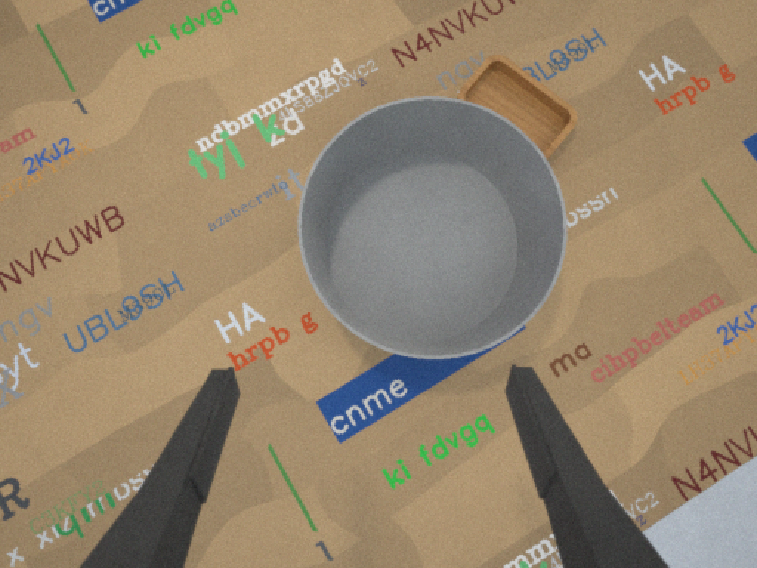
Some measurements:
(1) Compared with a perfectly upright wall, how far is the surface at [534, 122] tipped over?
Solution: Approximately 90 deg
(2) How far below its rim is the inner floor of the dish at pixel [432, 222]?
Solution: Approximately 0.052 m
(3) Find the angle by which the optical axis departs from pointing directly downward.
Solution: Approximately 7 deg
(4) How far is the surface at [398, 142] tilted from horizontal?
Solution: Approximately 80 deg
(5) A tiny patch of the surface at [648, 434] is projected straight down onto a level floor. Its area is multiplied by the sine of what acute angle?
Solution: Approximately 90 deg
